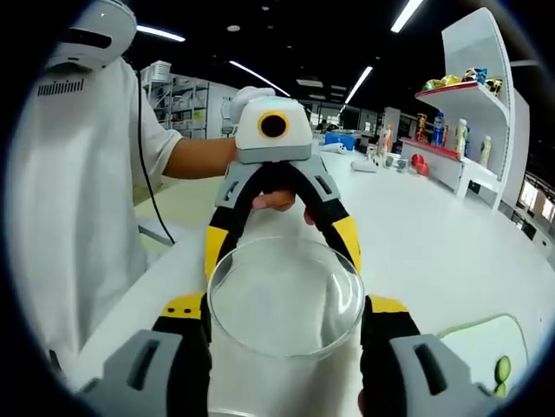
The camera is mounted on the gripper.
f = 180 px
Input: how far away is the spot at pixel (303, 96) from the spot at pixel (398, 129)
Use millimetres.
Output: 3698
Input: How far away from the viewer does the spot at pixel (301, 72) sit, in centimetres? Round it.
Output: 438
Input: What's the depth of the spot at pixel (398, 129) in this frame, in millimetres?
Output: 5449
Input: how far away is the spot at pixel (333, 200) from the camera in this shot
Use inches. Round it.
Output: 6
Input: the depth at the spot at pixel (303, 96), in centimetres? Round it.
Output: 572
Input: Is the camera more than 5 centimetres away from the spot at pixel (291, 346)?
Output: Yes.
